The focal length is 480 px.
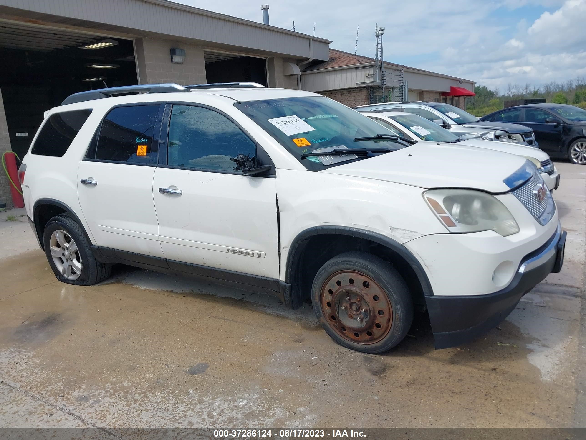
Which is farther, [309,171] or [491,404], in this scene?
[309,171]

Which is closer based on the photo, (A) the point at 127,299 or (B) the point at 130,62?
(A) the point at 127,299

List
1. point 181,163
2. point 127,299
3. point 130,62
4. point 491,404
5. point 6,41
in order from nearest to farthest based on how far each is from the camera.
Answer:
point 491,404, point 181,163, point 127,299, point 6,41, point 130,62

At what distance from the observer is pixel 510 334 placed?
11.5 feet

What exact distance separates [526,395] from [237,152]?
2.52m

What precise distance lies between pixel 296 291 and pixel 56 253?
9.92ft

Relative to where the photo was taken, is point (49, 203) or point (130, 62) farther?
point (130, 62)

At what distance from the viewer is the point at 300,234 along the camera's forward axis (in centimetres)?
329

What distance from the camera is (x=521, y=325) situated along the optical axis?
3.63 m

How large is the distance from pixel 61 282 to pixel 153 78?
8449 mm

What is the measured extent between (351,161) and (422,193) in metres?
0.75

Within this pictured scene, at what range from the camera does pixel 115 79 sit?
19.1 metres

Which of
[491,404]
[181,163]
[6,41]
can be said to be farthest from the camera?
[6,41]

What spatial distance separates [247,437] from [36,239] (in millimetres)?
4218

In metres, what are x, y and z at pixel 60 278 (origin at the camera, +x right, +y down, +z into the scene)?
(-2.55, 0.64, 5.21)

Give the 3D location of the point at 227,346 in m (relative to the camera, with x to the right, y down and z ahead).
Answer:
(-0.50, 0.96, 3.61)

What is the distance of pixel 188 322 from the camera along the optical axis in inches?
161

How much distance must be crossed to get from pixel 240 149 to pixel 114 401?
76.4 inches

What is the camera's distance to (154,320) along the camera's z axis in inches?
164

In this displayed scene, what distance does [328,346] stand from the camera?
3496mm

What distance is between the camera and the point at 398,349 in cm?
338

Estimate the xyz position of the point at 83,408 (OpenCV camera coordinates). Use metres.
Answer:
(-1.29, 1.16, 2.93)

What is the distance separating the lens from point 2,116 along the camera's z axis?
9375mm
